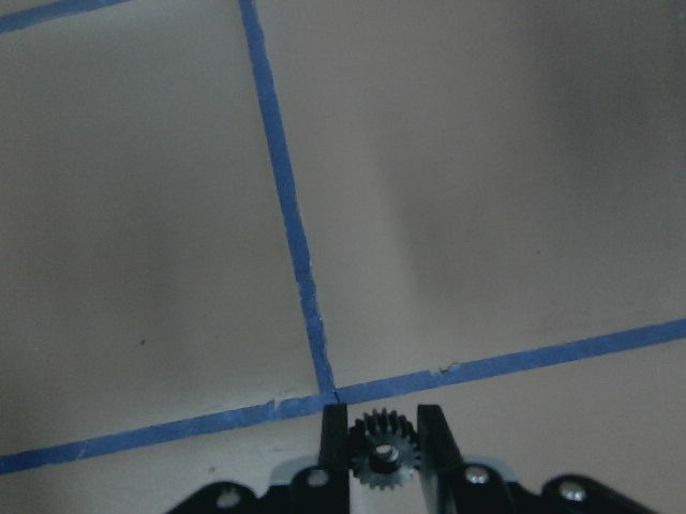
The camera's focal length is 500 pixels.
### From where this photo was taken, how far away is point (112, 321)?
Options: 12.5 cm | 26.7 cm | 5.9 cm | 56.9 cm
26.7 cm

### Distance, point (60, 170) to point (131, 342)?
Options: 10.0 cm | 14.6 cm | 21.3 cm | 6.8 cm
10.0 cm

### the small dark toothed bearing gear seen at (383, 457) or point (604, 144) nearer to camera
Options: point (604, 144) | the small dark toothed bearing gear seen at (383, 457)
the small dark toothed bearing gear seen at (383, 457)

